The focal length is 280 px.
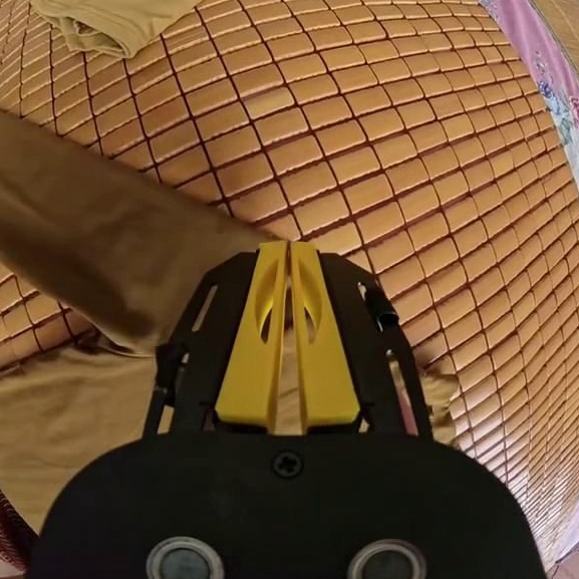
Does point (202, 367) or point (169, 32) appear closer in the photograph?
point (202, 367)

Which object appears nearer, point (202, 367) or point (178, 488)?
point (178, 488)

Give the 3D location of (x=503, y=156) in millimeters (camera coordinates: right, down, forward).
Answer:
(201, -116, 197)

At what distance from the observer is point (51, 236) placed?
6.91 inches

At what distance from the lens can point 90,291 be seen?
18.2 centimetres

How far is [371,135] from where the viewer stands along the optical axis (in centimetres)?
18.7

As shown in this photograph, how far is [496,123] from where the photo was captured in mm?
194

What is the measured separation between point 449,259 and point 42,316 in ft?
1.10

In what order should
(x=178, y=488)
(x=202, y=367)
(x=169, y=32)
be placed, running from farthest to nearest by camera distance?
1. (x=169, y=32)
2. (x=202, y=367)
3. (x=178, y=488)

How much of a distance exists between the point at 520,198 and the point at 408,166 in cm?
12.7

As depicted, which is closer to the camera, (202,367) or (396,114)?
(202,367)

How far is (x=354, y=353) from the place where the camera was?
2.95 inches

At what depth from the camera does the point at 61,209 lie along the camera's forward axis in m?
0.17

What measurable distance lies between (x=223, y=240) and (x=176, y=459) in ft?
0.51

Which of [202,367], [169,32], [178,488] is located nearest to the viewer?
[178,488]

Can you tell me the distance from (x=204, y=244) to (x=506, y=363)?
0.922 feet

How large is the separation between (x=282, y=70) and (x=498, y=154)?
8.21 inches

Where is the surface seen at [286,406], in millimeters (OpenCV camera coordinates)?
(-2, 89, 206)

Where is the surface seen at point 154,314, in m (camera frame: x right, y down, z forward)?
(-0.097, 0.020, 0.189)

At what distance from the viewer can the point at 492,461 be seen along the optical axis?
0.23 meters

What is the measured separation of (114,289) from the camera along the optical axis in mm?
184

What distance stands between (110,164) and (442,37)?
33.1 centimetres

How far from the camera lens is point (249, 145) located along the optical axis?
0.597 feet
